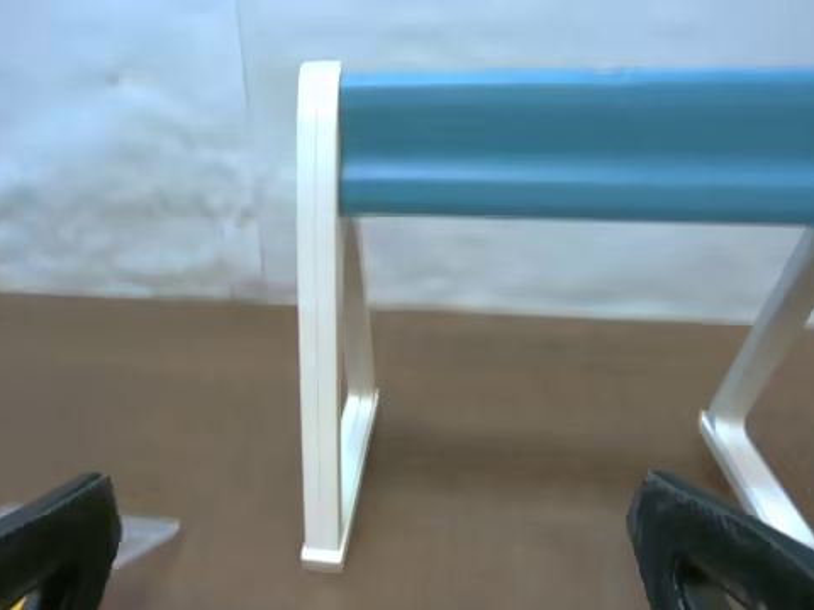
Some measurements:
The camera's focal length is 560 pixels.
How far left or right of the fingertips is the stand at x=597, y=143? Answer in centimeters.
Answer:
right: 10.4
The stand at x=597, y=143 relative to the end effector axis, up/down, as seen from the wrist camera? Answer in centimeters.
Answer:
up: 1.8
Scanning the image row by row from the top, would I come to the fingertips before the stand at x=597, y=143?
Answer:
no
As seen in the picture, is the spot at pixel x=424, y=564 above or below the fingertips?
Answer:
below
